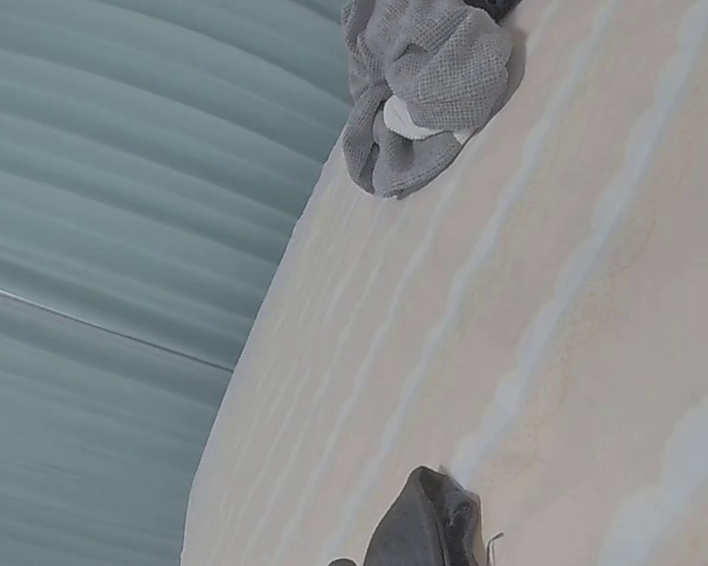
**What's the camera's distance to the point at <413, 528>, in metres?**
Approx. 0.158 m

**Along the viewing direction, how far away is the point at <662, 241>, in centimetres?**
Approx. 13.2 cm

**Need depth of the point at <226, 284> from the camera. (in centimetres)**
Approx. 163.9 cm

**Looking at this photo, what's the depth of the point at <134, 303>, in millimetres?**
Approx. 1622 mm

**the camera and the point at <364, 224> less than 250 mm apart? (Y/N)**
N

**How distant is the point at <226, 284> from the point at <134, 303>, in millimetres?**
Approx. 340 mm

